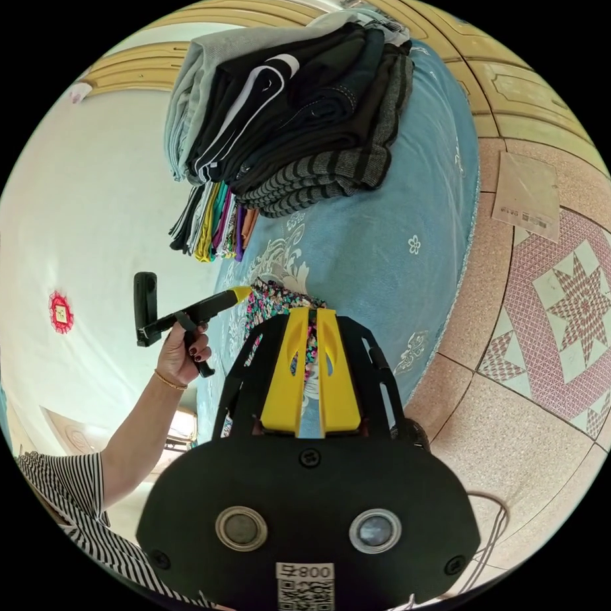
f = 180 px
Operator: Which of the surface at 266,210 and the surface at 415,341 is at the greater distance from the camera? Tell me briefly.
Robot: It's the surface at 266,210.
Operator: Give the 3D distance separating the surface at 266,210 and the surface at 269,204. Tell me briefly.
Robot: About 2 centimeters apart.
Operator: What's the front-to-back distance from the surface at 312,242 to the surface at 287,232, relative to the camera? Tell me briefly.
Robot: Something like 11 centimeters.
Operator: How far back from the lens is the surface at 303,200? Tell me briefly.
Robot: Looks like 27 centimeters.
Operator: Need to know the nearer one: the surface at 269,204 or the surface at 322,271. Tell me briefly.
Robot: The surface at 322,271, by the look of it.
